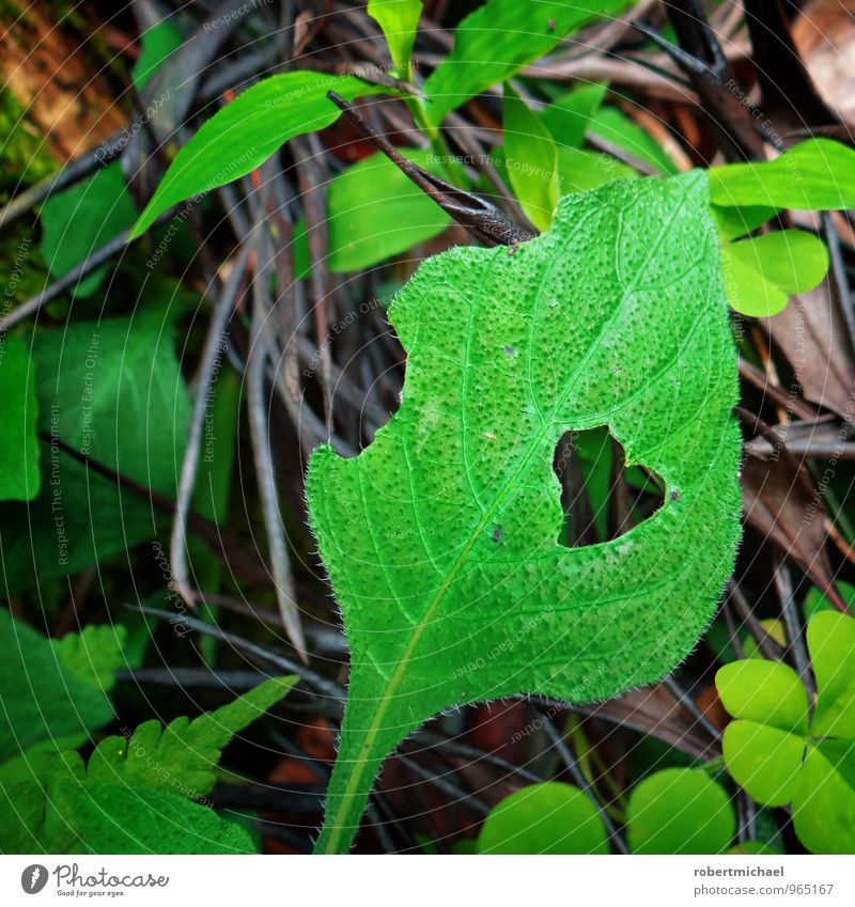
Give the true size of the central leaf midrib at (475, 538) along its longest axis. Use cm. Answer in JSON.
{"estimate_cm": 8.8}
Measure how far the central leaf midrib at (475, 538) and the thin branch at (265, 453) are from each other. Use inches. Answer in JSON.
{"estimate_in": 1.3}
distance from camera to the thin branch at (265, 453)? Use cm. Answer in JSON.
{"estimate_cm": 14.9}
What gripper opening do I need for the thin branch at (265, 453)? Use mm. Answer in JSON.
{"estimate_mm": 2}
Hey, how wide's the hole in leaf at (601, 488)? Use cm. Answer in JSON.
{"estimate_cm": 1.4}
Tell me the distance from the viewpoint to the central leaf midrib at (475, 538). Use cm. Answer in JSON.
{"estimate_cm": 13.4}
